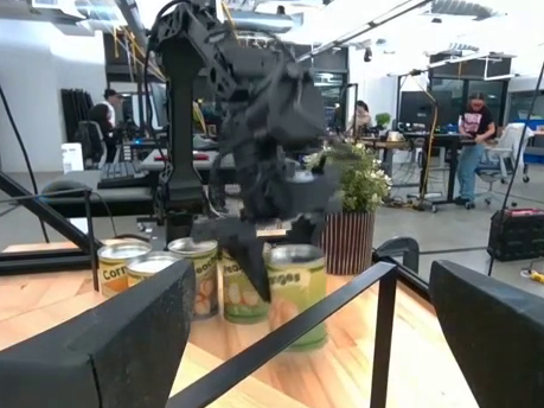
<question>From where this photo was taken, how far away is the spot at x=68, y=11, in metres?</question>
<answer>Maybe 4.360 metres.</answer>
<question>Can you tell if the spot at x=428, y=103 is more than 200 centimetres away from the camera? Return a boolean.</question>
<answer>true</answer>
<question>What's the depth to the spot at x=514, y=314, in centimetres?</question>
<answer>Approximately 7.3 centimetres.</answer>
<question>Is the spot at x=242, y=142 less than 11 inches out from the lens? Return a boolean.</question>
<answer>false</answer>
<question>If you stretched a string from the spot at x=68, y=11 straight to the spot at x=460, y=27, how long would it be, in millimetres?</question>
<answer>Roughly 4605 millimetres.</answer>
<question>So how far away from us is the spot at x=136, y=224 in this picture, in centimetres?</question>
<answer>Approximately 100.1 centimetres.</answer>
